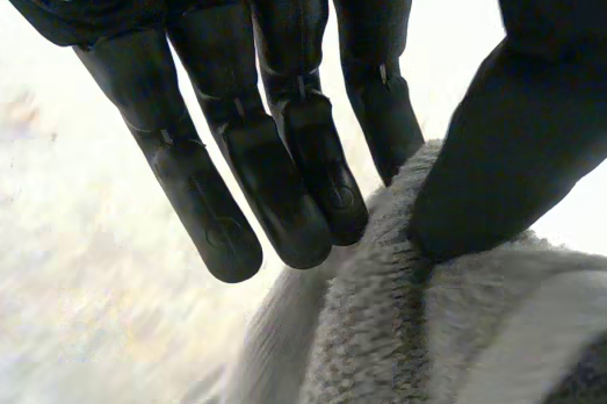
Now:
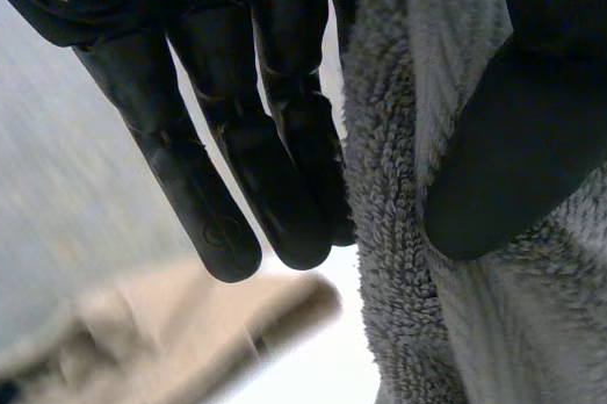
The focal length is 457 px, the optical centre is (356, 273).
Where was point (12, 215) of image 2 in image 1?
[84, 316]
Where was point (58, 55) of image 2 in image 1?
[125, 133]
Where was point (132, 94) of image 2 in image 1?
on the gripper
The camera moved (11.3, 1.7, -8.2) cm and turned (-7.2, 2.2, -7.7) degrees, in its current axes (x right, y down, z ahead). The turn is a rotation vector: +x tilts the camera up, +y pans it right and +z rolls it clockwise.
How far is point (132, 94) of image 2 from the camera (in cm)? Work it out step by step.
In image 1: it moves with the camera, so can't triangulate
Depth ≈ 10.8 cm
